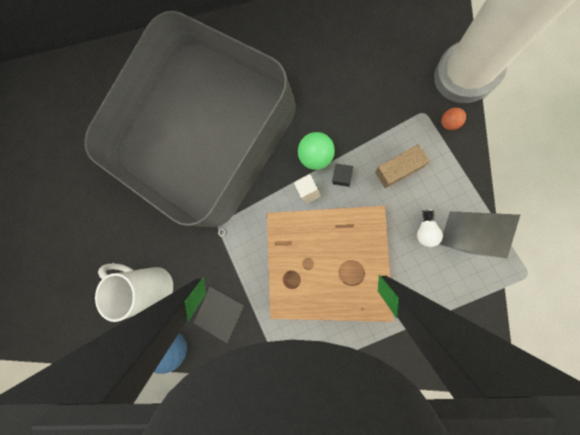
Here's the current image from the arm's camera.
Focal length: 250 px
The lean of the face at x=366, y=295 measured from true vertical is 90°.
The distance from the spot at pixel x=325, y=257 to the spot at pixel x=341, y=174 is 129 mm.
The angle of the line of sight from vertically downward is 13°.
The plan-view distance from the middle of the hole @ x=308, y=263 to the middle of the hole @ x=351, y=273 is 65 mm.
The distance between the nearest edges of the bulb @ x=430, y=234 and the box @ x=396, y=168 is 55 mm.
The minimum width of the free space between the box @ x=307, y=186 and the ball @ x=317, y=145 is 17 mm.
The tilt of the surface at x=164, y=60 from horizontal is 90°.
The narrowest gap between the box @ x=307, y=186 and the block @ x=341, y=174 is 25 mm.
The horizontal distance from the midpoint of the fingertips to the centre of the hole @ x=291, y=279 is 64 mm.
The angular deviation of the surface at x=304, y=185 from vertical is 90°.
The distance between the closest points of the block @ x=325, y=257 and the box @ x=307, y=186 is 14 mm.
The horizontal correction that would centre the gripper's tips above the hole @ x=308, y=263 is 29 mm.
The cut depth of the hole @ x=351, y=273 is 14 mm.
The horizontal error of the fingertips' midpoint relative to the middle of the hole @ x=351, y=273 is 47 mm.
